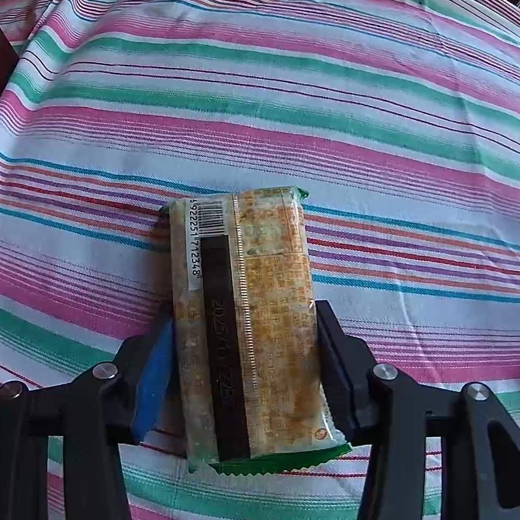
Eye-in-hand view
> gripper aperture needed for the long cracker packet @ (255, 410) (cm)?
To fit around the long cracker packet @ (255, 410), the fingers should spread 4.7 centimeters.
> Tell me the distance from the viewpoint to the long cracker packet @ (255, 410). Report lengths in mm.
The estimated depth of the long cracker packet @ (255, 410) from the camera is 93 millimeters.
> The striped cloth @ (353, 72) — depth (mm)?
Relative to the camera, the striped cloth @ (353, 72) sits at a depth of 181 millimeters.
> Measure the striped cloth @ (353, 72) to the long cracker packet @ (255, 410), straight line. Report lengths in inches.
The striped cloth @ (353, 72) and the long cracker packet @ (255, 410) are 7.4 inches apart.
